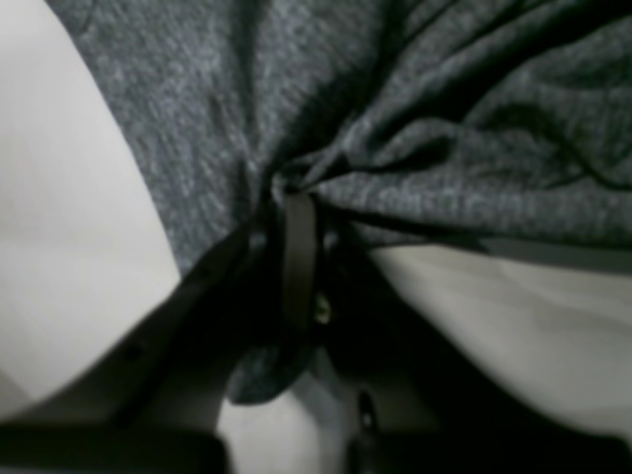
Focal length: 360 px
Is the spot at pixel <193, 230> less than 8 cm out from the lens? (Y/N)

N

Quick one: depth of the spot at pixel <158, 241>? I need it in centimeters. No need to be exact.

The depth is 14 cm.

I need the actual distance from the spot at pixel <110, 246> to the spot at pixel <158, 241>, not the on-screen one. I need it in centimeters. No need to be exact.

Around 3 cm, point to point.

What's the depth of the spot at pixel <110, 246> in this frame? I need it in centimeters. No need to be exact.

Roughly 15 cm from the viewpoint.

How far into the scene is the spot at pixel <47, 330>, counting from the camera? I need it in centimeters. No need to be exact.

19 cm or so.

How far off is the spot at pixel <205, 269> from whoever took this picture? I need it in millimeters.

Approximately 83 mm.

